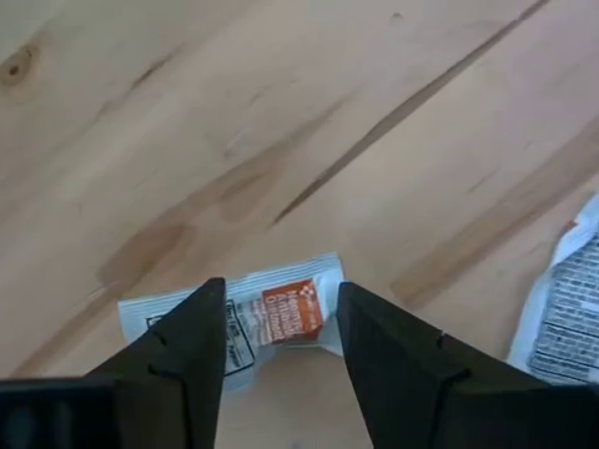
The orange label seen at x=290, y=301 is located 0.4 centimeters from the end effector's fingertips.
